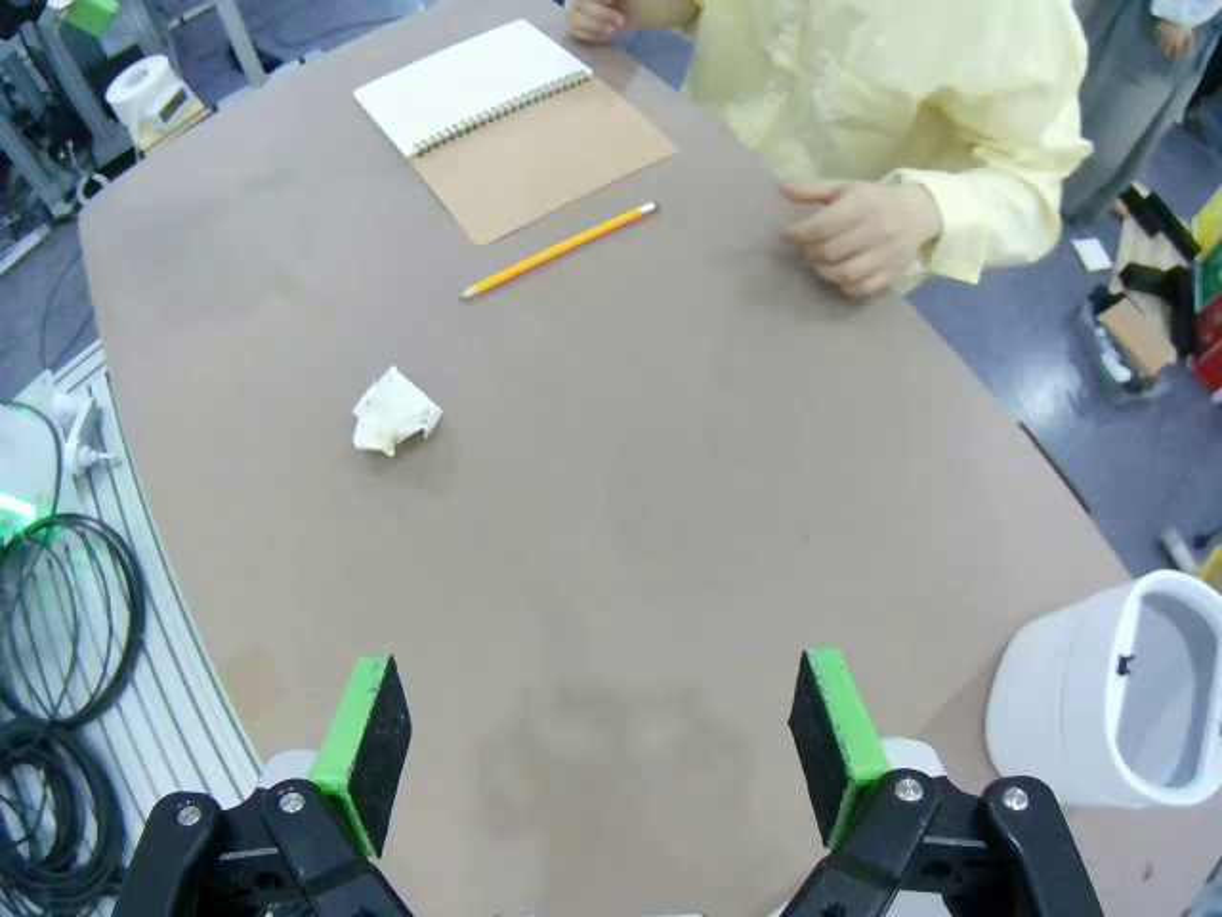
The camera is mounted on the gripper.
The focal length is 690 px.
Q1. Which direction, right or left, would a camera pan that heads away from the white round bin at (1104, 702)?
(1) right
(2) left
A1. (2)

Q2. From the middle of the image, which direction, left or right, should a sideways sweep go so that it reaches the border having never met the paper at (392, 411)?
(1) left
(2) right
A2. (2)

